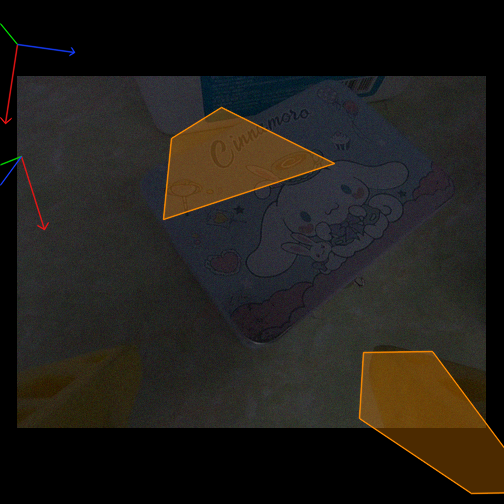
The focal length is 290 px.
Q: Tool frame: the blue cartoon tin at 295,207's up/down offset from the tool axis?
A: 1.0cm up in the tool frame.
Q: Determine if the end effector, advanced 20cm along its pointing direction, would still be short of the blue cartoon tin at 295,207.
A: No.
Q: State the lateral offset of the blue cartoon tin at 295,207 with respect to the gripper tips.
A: Best guess: 2.4cm to the right.
